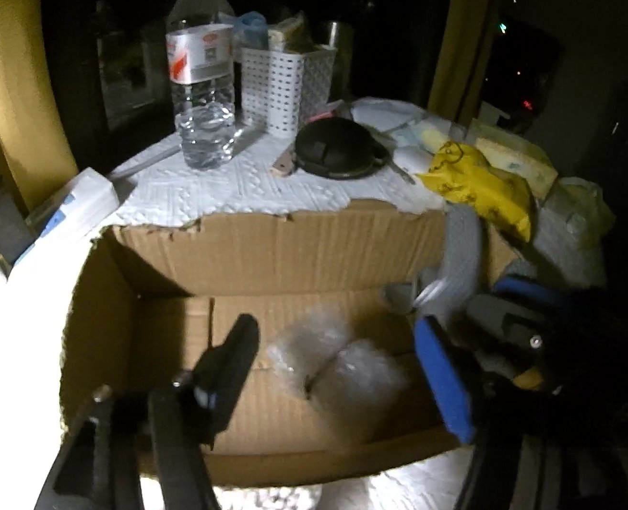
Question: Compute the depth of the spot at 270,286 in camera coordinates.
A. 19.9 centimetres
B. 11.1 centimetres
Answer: A

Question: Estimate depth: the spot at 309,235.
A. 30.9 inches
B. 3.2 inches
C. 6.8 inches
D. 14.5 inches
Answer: C

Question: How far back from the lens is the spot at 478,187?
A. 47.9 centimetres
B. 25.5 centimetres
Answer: B

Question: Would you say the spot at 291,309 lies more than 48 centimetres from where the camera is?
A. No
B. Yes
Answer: A

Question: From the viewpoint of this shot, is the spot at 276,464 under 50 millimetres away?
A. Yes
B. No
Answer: B

